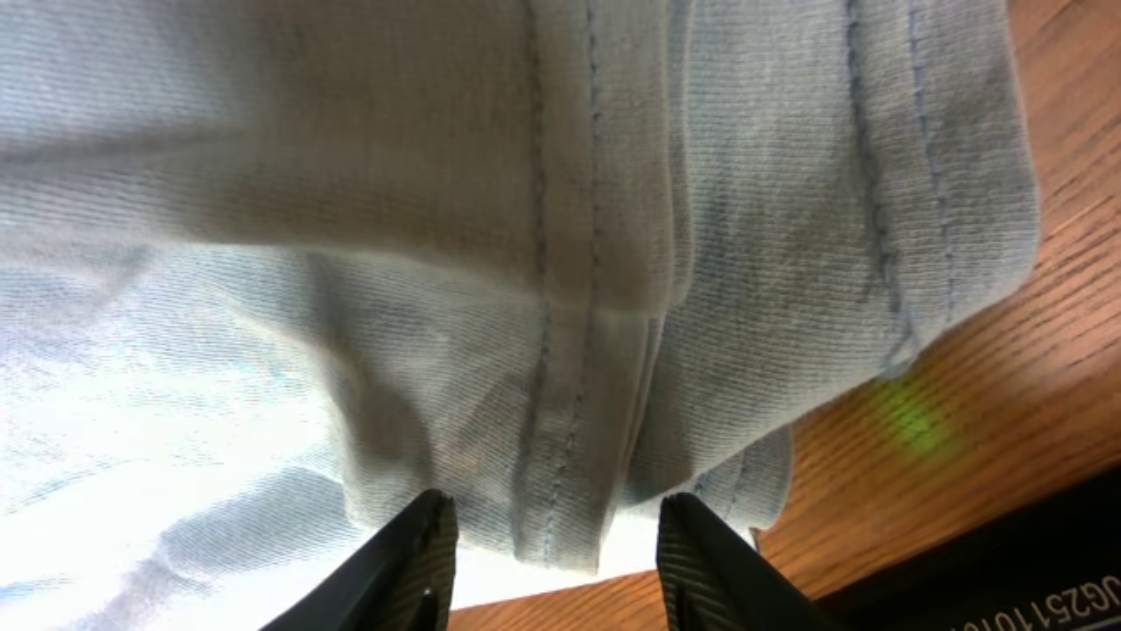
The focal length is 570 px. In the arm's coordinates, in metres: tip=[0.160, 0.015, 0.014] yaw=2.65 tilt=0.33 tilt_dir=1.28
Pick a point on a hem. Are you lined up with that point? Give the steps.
Hem: pixel (578, 263)
Where the gripper would land: (554, 521)
Gap right in the picture: about 0.004 m
Gap up in the picture: about 0.045 m
Picture right, in the arm's axes = (cos(yaw), sin(yaw)) = (cos(2.65), sin(2.65)) = (-0.882, 0.472)
Picture up, in the arm's axes = (-sin(yaw), cos(yaw)) = (-0.472, -0.882)
Move = gap right * picture right + gap up * picture up = 0.004 * (-0.882, 0.472) + 0.045 * (-0.472, -0.882) = (-0.025, -0.038) m
Goal = tip + move = (0.160, 0.015) + (-0.025, -0.038) = (0.135, -0.023) m
Distance to move = sqrt((-0.025)^2 + (-0.038)^2) = 0.045 m
Lined up (within 0.02 m)? 0.045 >= 0.02, so no
